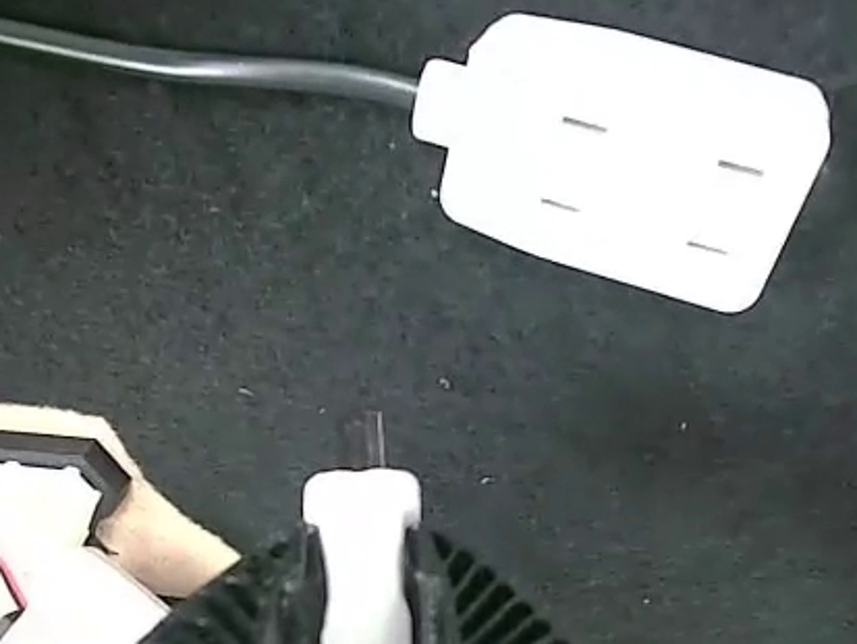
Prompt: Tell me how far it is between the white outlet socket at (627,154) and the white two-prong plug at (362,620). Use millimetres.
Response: 76 mm.

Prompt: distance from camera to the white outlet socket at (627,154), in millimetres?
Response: 136 mm.

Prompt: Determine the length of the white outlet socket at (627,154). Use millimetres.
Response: 58 mm.

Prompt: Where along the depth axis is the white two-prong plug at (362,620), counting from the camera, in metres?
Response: 0.129 m.

